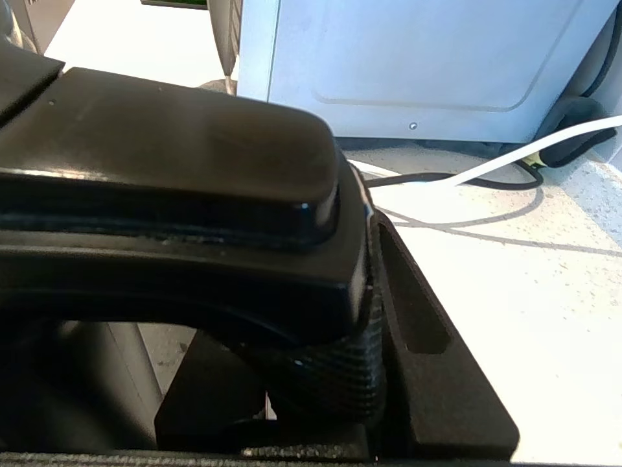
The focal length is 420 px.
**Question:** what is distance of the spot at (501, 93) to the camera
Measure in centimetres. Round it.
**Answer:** 44 centimetres

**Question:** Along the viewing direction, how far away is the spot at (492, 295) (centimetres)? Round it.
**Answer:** 34 centimetres

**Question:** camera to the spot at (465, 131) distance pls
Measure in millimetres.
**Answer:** 470 millimetres

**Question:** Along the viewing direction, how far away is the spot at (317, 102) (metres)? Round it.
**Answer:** 0.40 metres

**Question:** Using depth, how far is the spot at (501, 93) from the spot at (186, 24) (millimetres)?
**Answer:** 441 millimetres

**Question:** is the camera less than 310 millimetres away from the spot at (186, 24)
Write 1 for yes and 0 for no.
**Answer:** 0

